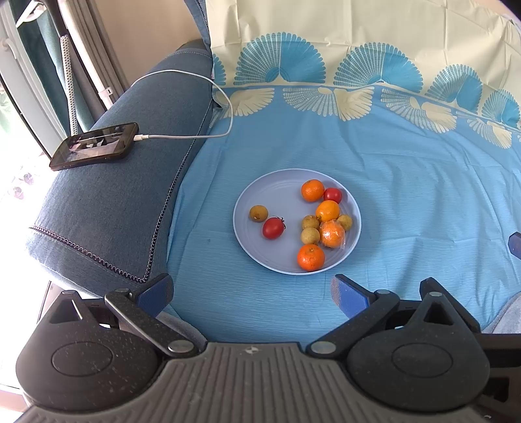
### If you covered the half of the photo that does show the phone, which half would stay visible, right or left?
right

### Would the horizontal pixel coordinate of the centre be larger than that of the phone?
yes

